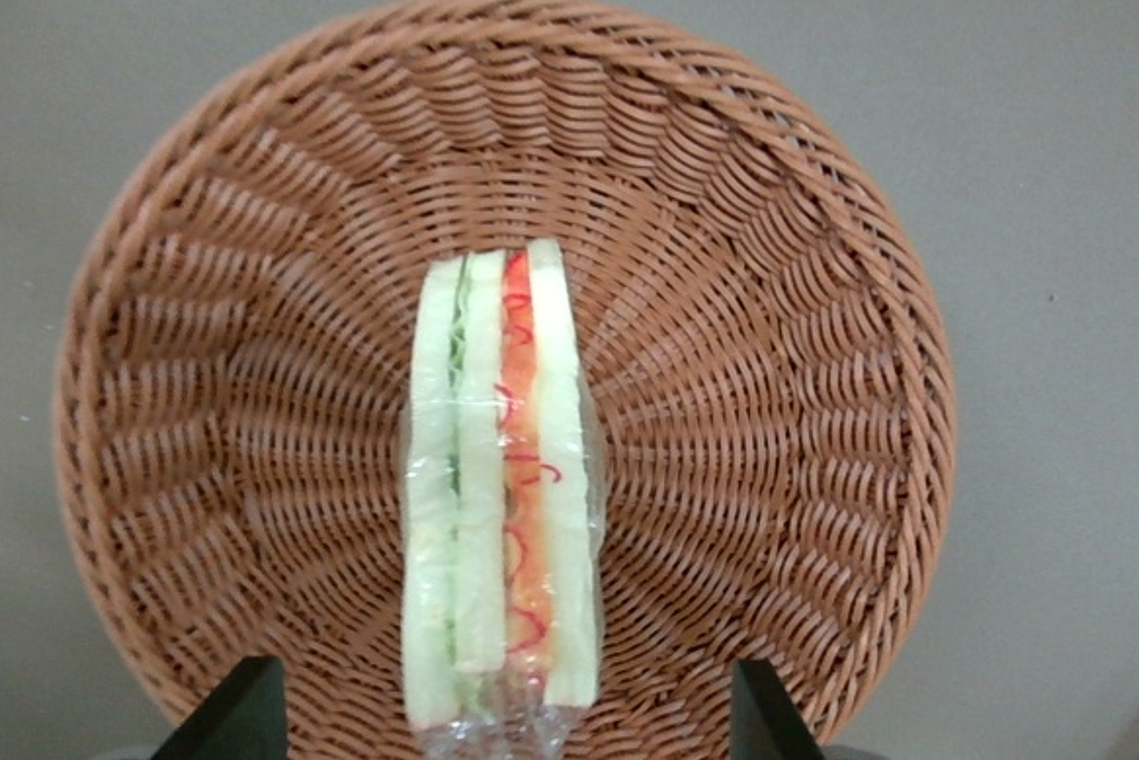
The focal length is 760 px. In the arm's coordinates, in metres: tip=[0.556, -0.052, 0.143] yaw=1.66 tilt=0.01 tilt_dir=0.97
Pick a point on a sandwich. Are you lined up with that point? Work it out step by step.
Sandwich: pixel (497, 514)
Going straight down, the gripper lands at: (519, 630)
Offset right in the picture ≈ -0.007 m
Offset up in the picture ≈ 0.023 m
Picture right, in the arm's axes = (cos(yaw), sin(yaw)) = (cos(1.66), sin(1.66)) = (-0.089, 0.996)
Picture up, in the arm's axes = (-sin(yaw), cos(yaw)) = (-0.996, -0.089)
Move = offset right × picture right + offset up × picture up = -0.007 × (-0.089, 0.996) + 0.023 × (-0.996, -0.089) = (-0.022, -0.009) m
Goal = tip + move = (0.556, -0.052) + (-0.022, -0.009) = (0.534, -0.061) m
Length of the move = √((-0.022)² + (-0.009)²) = 0.024 m
Lined up (within 0.02 m)? 0.024 ≥ 0.02, so no
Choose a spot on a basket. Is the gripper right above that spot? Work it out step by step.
Basket: pixel (782, 340)
Going straight down, the gripper lands at: (519, 630)
Offset right in the picture ≈ 0.093 m
Offset up in the picture ≈ 0.062 m
Picture right, in the arm's axes = (cos(yaw), sin(yaw)) = (cos(1.66), sin(1.66)) = (-0.089, 0.996)
Picture up, in the arm's axes = (-sin(yaw), cos(yaw)) = (-0.996, -0.089)
Move = offset right × picture right + offset up × picture up = 0.093 × (-0.089, 0.996) + 0.062 × (-0.996, -0.089) = (-0.070, 0.087) m
Goal = tip + move = (0.556, -0.052) + (-0.070, 0.087) = (0.486, 0.035) m
Length of the move = √((-0.070)² + 0.087²) = 0.112 m
Lined up (within 0.02 m)? 0.112 ≥ 0.02, so no
